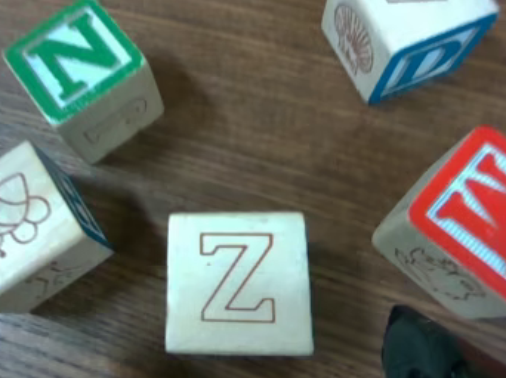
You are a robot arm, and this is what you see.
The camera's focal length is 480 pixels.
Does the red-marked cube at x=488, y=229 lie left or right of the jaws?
right
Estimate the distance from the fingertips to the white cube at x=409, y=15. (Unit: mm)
96 mm
